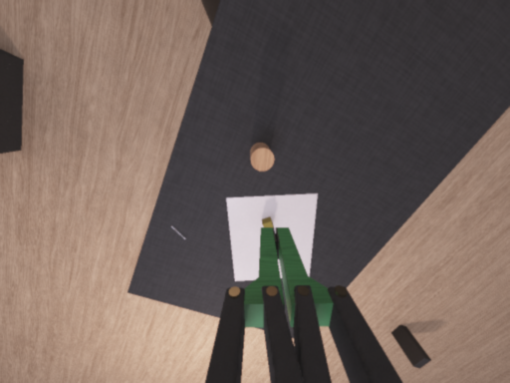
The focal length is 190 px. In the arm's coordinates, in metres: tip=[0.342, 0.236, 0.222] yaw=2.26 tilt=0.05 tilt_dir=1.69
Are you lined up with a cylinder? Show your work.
Cylinder: pixel (261, 157)
Going straight down, the gripper lands at: (257, 157)
Offset right in the image ≈ 0.008 m
Offset up in the image ≈ 0.001 m
Image right, in the arm's axes = (cos(yaw), sin(yaw)) = (cos(2.26), sin(2.26)) = (-0.636, 0.772)
Image up, in the arm's axes = (-sin(yaw), cos(yaw)) = (-0.772, -0.636)
Move = offset right × image right + offset up × image up = 0.008 × (-0.636, 0.772) + 0.001 × (-0.772, -0.636) = (-0.006, 0.006) m
Goal = tip + move = (0.342, 0.236) + (-0.006, 0.006) = (0.336, 0.242) m
Length of the move = √((-0.006)² + 0.006²) = 0.008 m
Lined up (within 0.02 m)? 0.008 < 0.02, so yes
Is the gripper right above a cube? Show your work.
Cube: pixel (267, 222)
Going straight down, the gripper lands at: (257, 157)
Offset right in the image ≈ 0.027 m
Offset up in the image ≈ -0.180 m
Image right, in the arm's axes = (cos(yaw), sin(yaw)) = (cos(2.26), sin(2.26)) = (-0.636, 0.772)
Image up, in the arm's axes = (-sin(yaw), cos(yaw)) = (-0.772, -0.636)
Move = offset right × image right + offset up × image up = 0.027 × (-0.636, 0.772) + (-0.180) × (-0.772, -0.636) = (0.122, 0.135) m
Goal = tip + move = (0.342, 0.236) + (0.122, 0.135) = (0.464, 0.371) m
Length of the move = √(0.122² + 0.135²) = 0.182 m
Lined up (within 0.02 m)? 0.182 ≥ 0.02, so no
